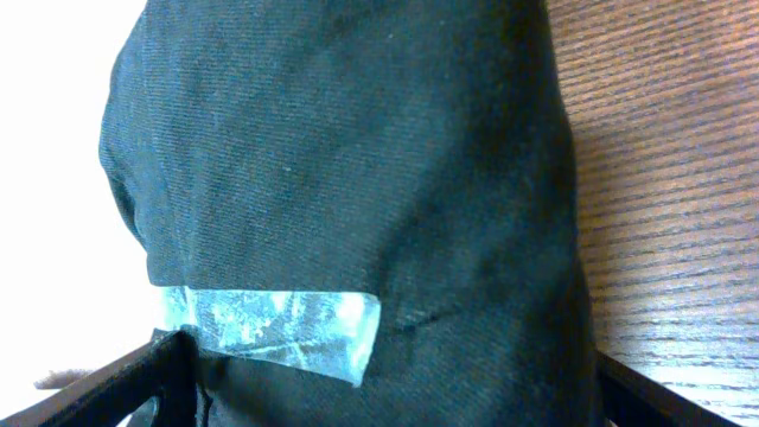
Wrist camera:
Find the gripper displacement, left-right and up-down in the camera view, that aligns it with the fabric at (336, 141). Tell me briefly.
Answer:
Just 0.3 inches left and 2.1 inches up.
